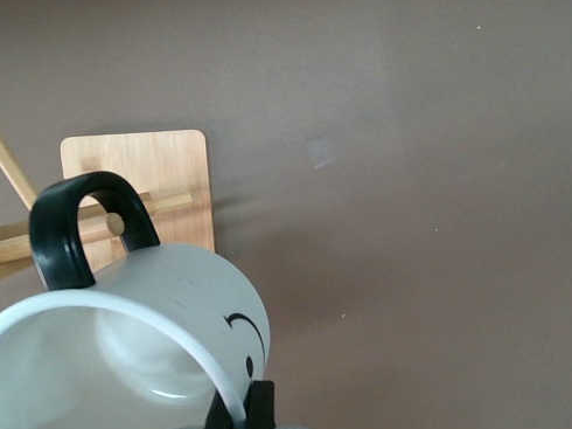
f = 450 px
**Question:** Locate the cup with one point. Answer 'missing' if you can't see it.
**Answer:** (120, 360)

